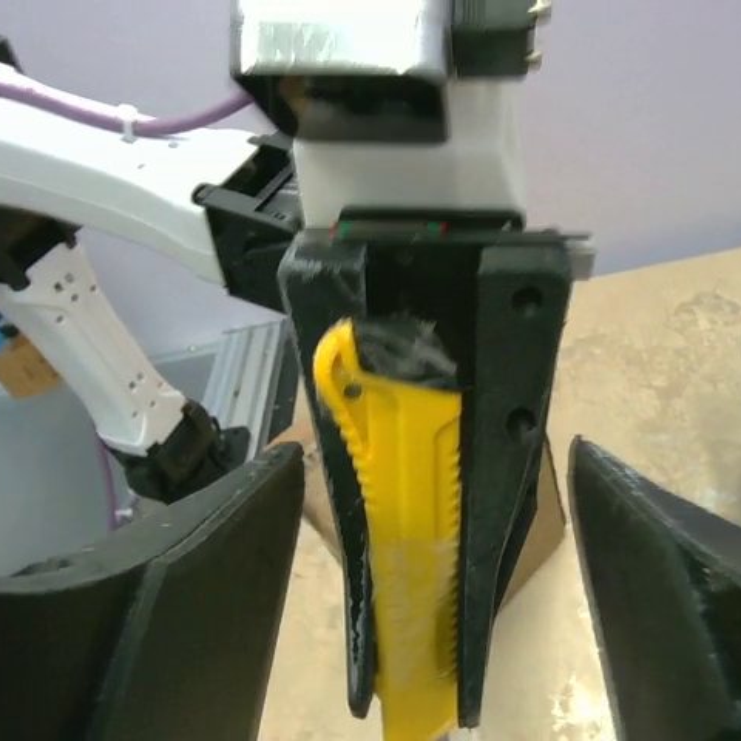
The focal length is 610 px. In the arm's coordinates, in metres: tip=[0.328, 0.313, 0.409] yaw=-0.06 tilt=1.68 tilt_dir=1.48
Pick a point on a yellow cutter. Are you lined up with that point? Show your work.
Yellow cutter: at (399, 425)
Going straight down, the gripper lands at: (434, 452)
Offset right in the image ≈ -0.005 m
Offset up in the image ≈ -0.003 m
Image right, in the arm's axes = (cos(yaw), sin(yaw)) = (cos(-0.06), sin(-0.06)) = (0.998, -0.060)
Image up, in the arm's axes = (-sin(yaw), cos(yaw)) = (0.060, 0.998)
Move = offset right × image right + offset up × image up = -0.005 × (0.998, -0.060) + (-0.003) × (0.060, 0.998) = (-0.005, -0.003) m
Target = tip + move = (0.328, 0.313) + (-0.005, -0.003) = (0.323, 0.310) m
Length of the move = √((-0.005)² + (-0.003)²) = 0.006 m
Lined up (within 0.02 m)? 0.006 < 0.02, so yes
